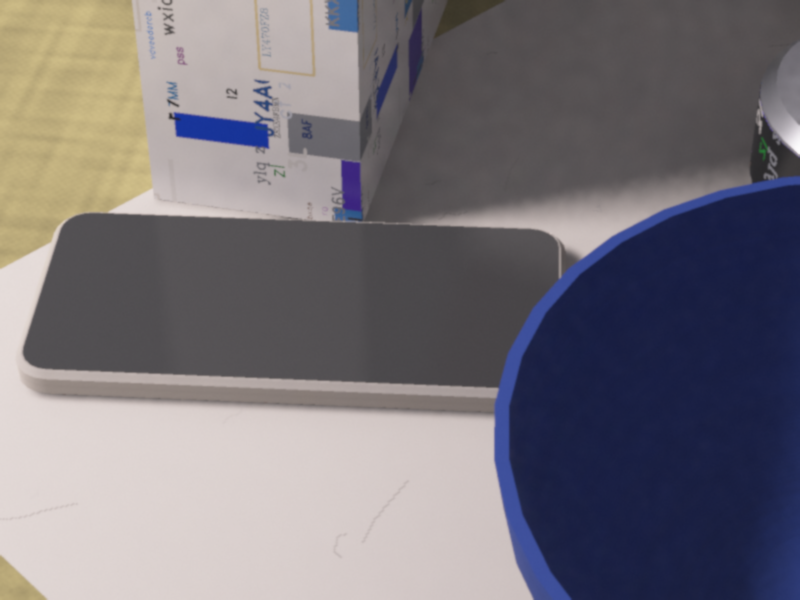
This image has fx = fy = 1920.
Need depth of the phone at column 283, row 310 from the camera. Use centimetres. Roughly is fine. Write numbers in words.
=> fifty centimetres
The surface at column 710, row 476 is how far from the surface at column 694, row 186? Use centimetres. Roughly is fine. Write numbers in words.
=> thirteen centimetres
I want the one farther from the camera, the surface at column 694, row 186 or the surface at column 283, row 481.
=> the surface at column 694, row 186
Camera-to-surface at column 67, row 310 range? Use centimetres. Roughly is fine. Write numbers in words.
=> fifty centimetres
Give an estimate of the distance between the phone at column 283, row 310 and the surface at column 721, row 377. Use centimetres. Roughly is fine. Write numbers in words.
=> twelve centimetres
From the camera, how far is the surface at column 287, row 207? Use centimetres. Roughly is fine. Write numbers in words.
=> fifty-four centimetres
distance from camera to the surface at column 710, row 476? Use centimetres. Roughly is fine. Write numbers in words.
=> forty-five centimetres
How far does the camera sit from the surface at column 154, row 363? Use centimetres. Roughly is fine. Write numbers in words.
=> forty-nine centimetres
